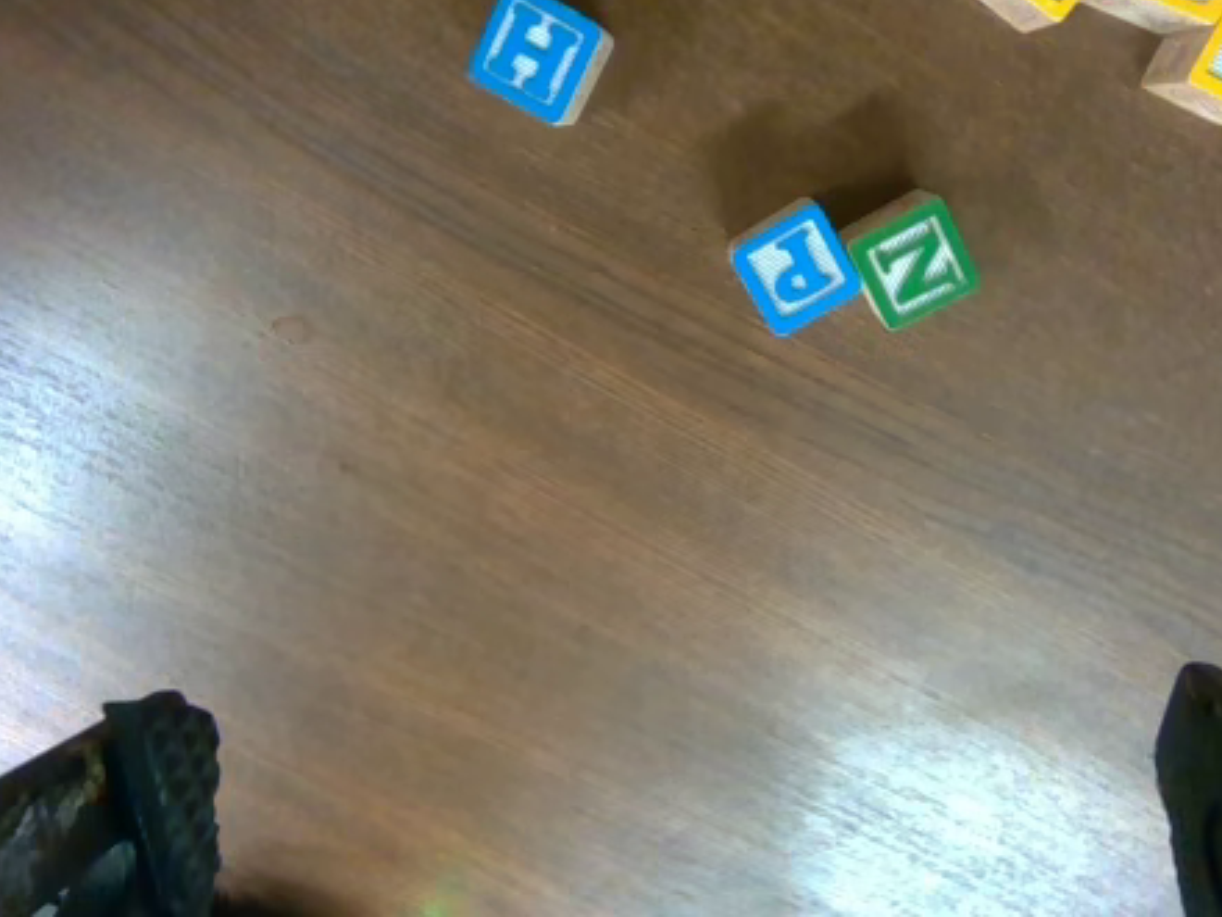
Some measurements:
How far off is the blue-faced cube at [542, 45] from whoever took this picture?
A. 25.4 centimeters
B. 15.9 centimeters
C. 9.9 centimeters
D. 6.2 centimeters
A. 25.4 centimeters
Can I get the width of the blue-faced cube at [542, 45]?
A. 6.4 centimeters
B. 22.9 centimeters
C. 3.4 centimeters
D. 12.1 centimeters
C. 3.4 centimeters
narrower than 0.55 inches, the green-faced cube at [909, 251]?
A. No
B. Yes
A. No
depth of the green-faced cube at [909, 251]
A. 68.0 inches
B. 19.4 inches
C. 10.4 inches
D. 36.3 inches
C. 10.4 inches
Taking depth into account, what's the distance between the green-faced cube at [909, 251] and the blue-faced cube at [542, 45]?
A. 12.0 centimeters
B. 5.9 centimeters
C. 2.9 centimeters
A. 12.0 centimeters
